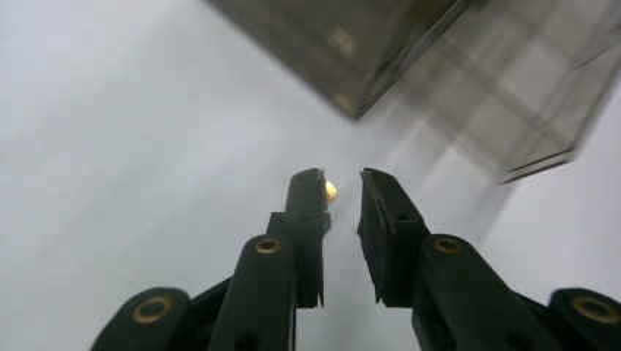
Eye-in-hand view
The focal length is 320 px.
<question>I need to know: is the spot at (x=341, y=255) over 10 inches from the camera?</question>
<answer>no</answer>
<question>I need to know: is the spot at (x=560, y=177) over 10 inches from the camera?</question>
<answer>no</answer>
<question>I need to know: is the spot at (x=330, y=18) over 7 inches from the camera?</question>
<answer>no</answer>
